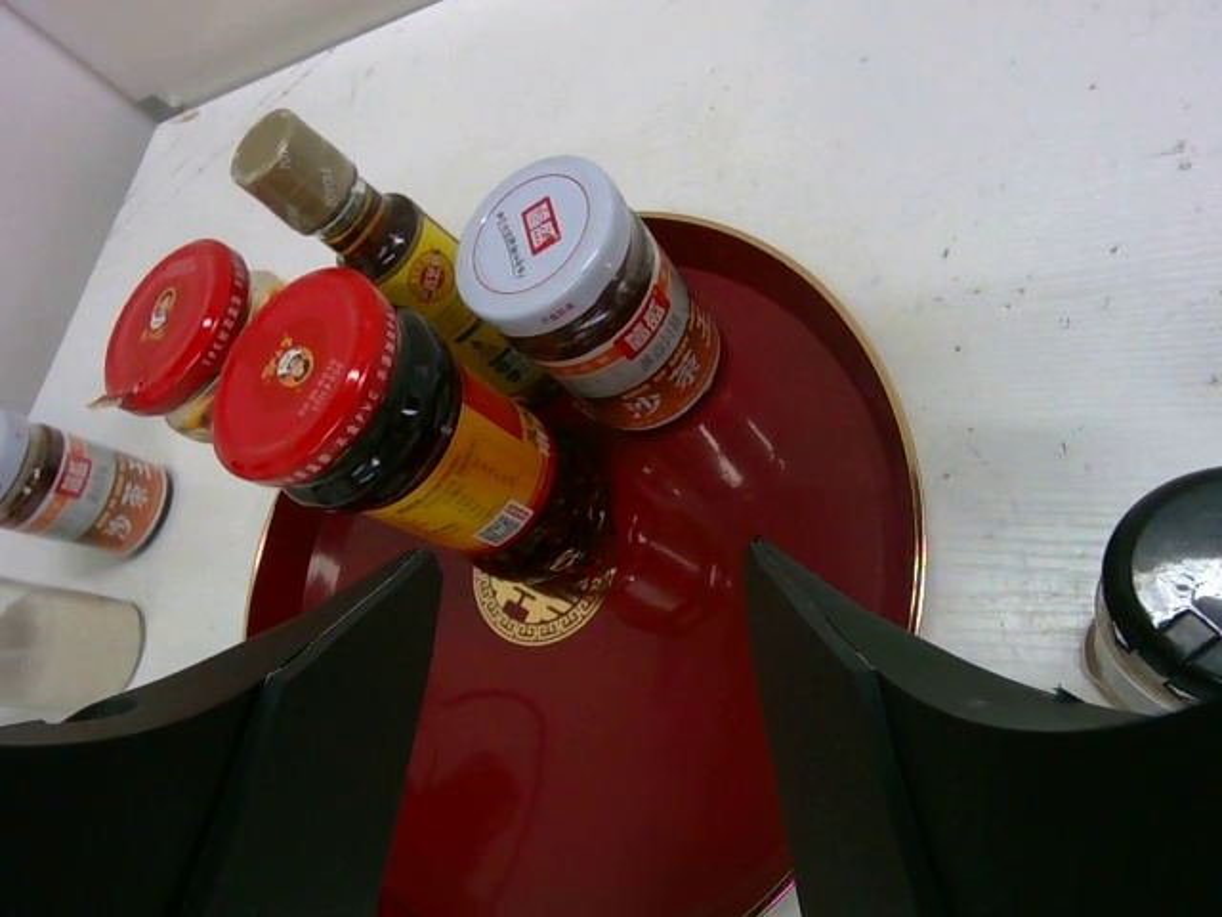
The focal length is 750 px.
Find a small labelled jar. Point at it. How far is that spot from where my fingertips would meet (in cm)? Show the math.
Where the fingertips would meet: at (589, 562), depth: about 14.9 cm
Small labelled jar: at (69, 488), depth: about 41.1 cm
Forward = object depth - fingertip depth = 41.1 - 14.9 = 26.2 cm
Right of the fingertips: about -29.6 cm
Down from the fingertips: about -0.7 cm
Distance = sqrt(forward^2 + right^2 + down^2) = sqrt(26.2^2 + (-29.6)^2 + (-0.7)^2) = 39.5 cm
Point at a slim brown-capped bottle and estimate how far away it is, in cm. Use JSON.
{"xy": [306, 170], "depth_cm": 22.7}
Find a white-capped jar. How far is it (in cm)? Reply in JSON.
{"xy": [573, 258], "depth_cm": 22.7}
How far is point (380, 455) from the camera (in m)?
0.206
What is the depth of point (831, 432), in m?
0.272
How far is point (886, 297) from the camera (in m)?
0.282
